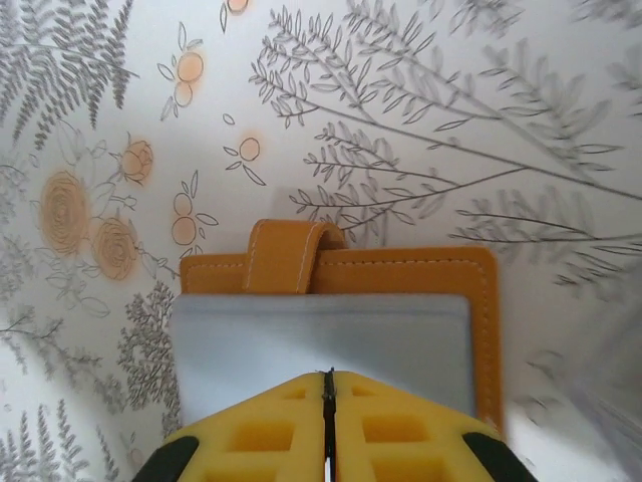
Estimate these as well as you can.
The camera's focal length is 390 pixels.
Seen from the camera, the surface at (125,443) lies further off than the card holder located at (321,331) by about 6.6 centimetres.
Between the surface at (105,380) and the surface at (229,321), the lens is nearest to the surface at (229,321).
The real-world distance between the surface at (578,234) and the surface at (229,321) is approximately 9.5 centimetres.
